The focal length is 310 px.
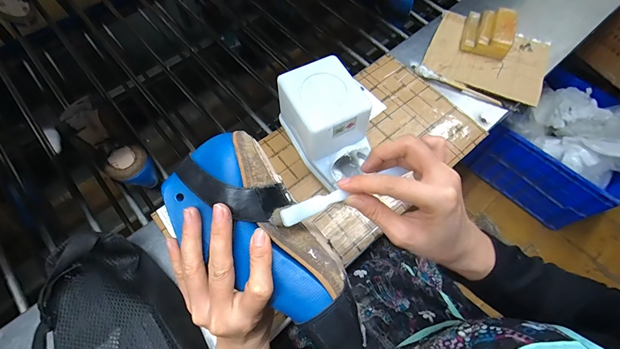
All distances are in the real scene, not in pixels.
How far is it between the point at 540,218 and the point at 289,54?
1232 mm

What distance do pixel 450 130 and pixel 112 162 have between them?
1.810 feet

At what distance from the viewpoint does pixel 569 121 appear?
1.093m

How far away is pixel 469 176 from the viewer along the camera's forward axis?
4.523ft

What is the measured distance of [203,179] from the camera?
23.6cm

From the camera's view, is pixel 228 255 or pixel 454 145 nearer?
pixel 228 255

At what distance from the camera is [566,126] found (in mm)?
1114

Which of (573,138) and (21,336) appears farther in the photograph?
(573,138)

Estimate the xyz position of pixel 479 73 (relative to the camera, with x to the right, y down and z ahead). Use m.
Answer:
(0.314, -0.187, 0.567)

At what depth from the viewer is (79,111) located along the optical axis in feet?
1.707

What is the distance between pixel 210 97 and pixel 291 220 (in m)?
0.838

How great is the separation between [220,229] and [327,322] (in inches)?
4.02

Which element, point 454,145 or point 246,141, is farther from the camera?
point 454,145

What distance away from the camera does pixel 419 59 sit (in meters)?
0.593

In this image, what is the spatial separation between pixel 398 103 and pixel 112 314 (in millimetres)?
503

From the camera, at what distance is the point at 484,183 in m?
1.362

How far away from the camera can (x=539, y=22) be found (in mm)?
715

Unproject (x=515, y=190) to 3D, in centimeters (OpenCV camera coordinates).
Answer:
(85.9, 6.8, 127.6)

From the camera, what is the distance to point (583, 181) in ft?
3.416

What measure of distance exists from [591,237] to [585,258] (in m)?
0.098

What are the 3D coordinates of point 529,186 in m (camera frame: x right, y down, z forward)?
(0.872, 0.049, 1.217)

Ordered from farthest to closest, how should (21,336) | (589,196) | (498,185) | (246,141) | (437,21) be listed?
(498,185) → (589,196) → (437,21) → (21,336) → (246,141)

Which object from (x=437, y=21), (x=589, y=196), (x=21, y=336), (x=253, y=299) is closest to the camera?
(x=253, y=299)
